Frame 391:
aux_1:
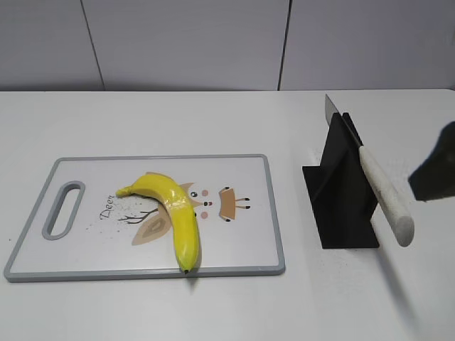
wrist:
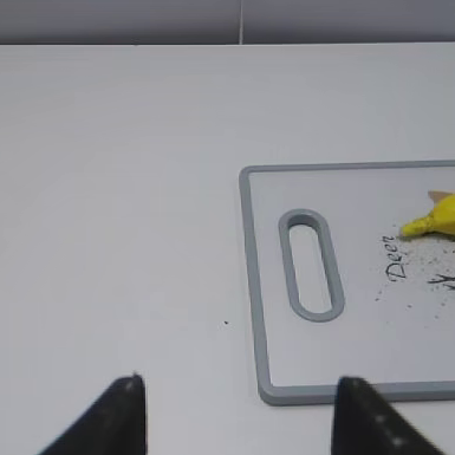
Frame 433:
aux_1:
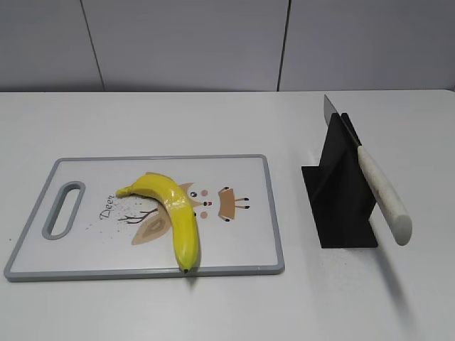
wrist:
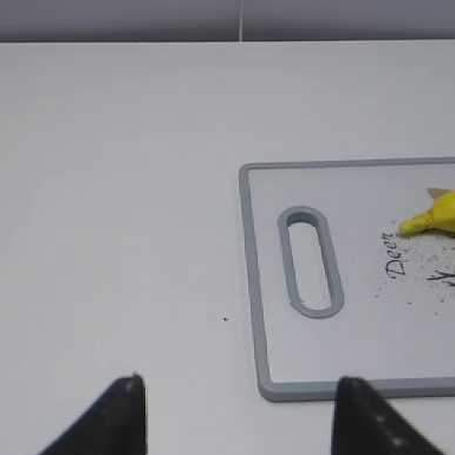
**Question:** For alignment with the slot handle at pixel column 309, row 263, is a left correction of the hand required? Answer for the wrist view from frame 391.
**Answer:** no

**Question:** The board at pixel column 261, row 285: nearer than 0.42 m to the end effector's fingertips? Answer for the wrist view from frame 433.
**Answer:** yes

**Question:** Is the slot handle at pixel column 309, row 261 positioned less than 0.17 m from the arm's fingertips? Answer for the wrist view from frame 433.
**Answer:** no

